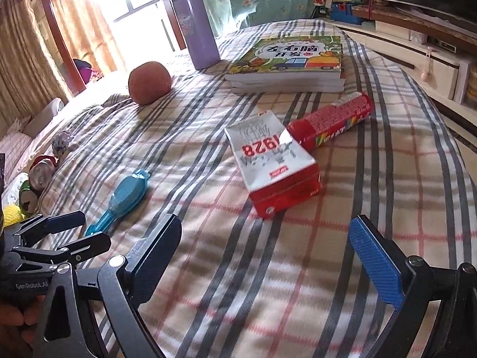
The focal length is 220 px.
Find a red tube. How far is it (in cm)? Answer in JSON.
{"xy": [333, 117], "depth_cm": 17.5}
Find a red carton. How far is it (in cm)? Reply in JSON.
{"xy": [277, 174], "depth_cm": 13.6}
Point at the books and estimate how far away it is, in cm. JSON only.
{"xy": [287, 65], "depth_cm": 27.5}
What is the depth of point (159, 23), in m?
2.855
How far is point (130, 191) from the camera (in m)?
0.185
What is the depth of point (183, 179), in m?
0.201
